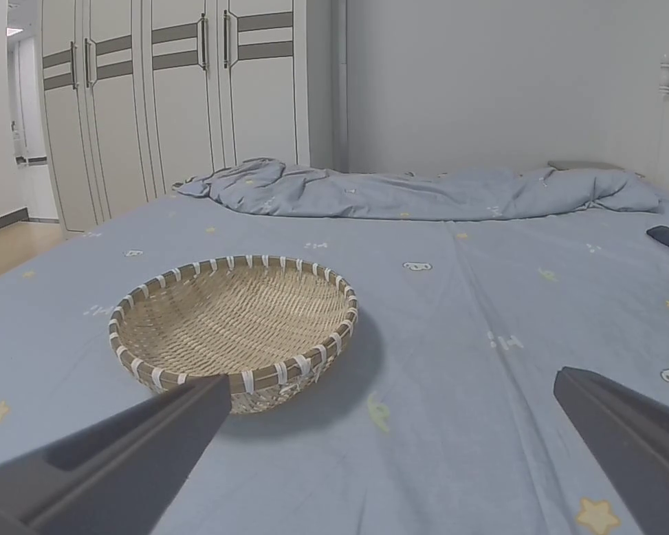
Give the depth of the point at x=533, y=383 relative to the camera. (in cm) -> around 35.4 cm
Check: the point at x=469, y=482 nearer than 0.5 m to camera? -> yep
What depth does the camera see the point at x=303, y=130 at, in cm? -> around 139.1 cm
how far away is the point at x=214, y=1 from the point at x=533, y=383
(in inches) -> around 65.7 in
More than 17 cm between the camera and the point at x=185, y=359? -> yep
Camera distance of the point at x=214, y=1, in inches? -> around 47.6 in
